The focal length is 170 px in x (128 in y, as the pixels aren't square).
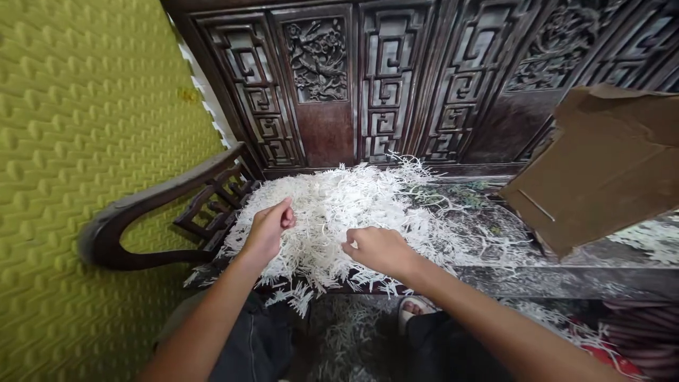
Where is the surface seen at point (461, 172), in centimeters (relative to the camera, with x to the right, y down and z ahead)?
(49.9, -11.0, 66.9)

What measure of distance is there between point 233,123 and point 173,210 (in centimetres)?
39.7

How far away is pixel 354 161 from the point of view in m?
0.66

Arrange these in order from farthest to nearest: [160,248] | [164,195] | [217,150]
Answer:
[217,150] > [160,248] > [164,195]

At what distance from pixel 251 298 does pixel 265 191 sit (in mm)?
445

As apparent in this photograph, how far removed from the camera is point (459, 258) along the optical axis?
0.41m

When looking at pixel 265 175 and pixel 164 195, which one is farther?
pixel 265 175

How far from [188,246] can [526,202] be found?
104.3 centimetres

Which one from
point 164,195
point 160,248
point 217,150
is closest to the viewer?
point 164,195

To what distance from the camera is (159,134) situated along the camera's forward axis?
0.39 metres

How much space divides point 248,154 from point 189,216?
1.165 feet

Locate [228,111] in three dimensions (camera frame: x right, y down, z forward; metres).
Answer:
(-0.349, -0.341, 0.526)

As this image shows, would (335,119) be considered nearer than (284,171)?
Yes

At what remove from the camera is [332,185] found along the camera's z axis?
0.59 m

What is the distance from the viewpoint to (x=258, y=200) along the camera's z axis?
592 mm

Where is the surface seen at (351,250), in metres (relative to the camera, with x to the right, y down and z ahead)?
(0.023, 0.125, 0.273)

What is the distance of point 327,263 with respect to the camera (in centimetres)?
35.4

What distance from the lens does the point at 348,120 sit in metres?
0.52

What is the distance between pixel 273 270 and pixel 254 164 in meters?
0.52

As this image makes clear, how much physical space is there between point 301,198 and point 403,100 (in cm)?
53.6

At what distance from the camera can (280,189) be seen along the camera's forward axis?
61.9 centimetres

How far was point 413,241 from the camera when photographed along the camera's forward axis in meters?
0.44

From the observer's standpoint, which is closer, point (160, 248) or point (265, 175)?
point (160, 248)
